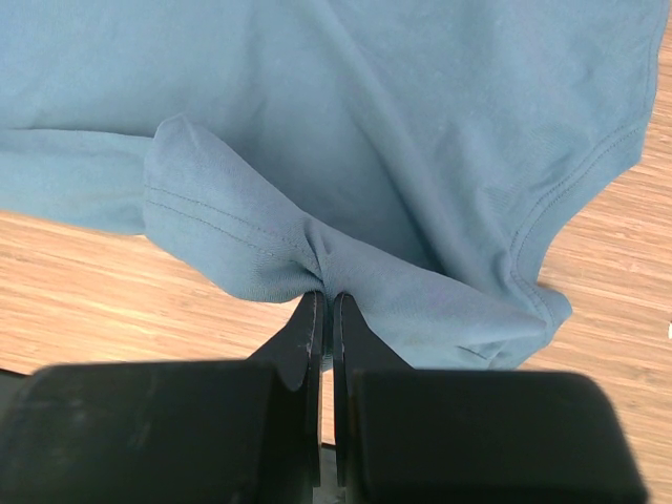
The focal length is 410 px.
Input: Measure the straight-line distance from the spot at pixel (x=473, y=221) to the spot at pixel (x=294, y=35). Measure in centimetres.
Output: It's about 17.4 cm.
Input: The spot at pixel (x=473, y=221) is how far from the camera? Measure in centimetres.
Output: Maybe 28.5 cm.
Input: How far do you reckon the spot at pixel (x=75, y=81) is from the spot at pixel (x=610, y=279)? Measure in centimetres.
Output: My estimate is 40.6 cm.
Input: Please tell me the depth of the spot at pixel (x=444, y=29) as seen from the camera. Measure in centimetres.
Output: 27.2 cm.
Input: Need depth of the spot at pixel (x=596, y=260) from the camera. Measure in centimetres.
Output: About 29.6 cm.
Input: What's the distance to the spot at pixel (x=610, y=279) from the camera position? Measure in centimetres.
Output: I'd say 29.8 cm.
